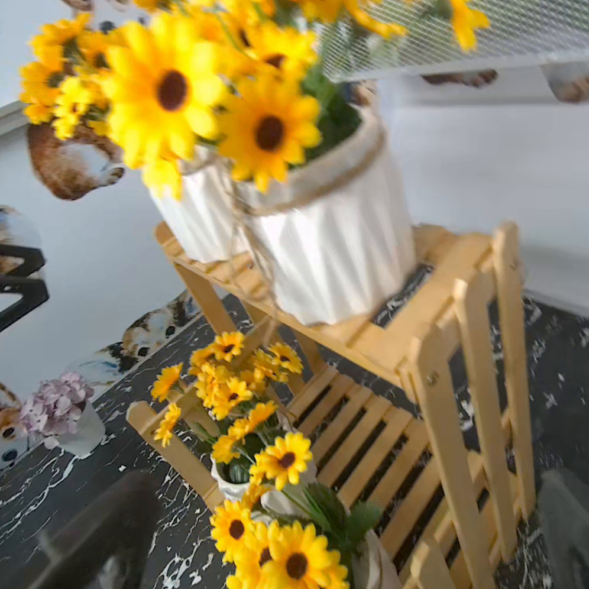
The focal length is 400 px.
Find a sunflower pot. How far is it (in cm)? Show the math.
Pixel: (330, 221)
Edge pixels: (309, 162), (368, 312)
Apparent span = √((368 - 309)² + (312 - 162)²) = 161 px
Real span ≈ 7.9 cm
Depth = focal length × real span / apparent span = 400 × 7.9 / 161 = 19.6 cm
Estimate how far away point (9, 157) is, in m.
0.597
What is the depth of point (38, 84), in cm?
25.4
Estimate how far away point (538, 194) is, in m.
0.499
